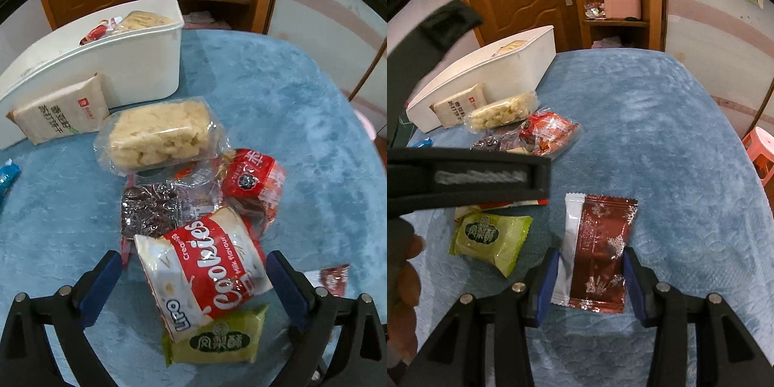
Question: Which is farther out, the blue cloth at (679, 149) or the dark red snowflake packet at (601, 253)?
Answer: blue cloth

Question: Work out how far the point at (703, 223) is from the camera's viewpoint. Answer in millimetres. Just the number.
Answer: 118

Question: please estimate depth for the point at (648, 158)
Answer in millimetres. Just the number.
Answer: 156

Question: From this vantage point, how far off is the point at (706, 87) in millimetres? Just the number.
Answer: 677

